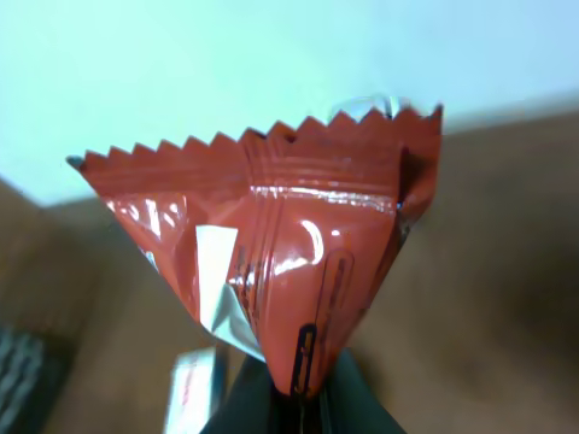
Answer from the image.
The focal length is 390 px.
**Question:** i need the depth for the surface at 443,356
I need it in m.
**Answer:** I'd estimate 0.333 m.

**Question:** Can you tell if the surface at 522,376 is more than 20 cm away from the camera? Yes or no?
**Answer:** Yes

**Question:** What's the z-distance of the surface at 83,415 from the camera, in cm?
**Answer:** Close to 46.4 cm.

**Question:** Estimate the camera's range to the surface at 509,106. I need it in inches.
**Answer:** Around 16.7 in.

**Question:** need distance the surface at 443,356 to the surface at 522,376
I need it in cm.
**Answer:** Around 5.9 cm.

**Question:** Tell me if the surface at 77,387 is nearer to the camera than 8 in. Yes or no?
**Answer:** No

